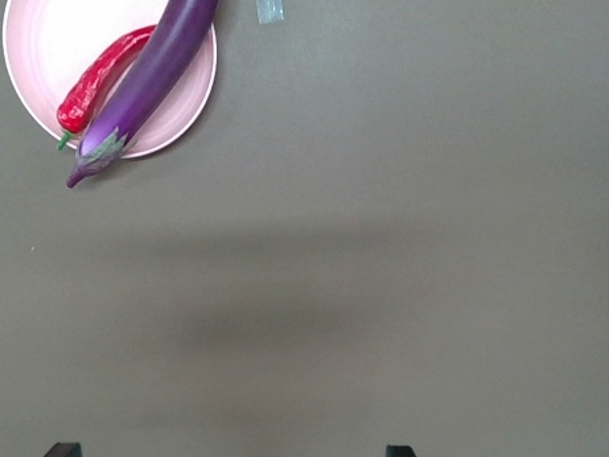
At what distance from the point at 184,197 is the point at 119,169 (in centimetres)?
7.2

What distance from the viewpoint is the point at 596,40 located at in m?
0.531

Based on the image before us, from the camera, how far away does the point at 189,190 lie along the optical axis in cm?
53.1

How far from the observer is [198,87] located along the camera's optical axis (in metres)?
0.500

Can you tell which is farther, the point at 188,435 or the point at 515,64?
the point at 188,435

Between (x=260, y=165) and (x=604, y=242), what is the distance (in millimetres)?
380

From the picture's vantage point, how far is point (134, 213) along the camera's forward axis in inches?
20.92

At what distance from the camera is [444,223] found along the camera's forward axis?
55.8 centimetres

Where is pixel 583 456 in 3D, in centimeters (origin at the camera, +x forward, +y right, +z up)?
(62.9, 34.0, -27.9)

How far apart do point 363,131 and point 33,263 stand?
0.379 meters

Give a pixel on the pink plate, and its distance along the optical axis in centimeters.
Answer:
(71,12), 48.4 centimeters

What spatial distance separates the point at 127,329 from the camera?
55.7cm

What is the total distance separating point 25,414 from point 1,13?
43.7 centimetres

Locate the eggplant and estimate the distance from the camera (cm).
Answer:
(160, 58), 44.9 cm

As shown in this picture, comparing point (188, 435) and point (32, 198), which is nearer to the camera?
point (32, 198)

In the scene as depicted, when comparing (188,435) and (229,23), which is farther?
(188,435)

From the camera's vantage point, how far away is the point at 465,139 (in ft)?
1.775

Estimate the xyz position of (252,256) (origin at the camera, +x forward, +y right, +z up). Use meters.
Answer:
(0.550, -0.056, -0.031)

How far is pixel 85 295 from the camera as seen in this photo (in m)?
0.545
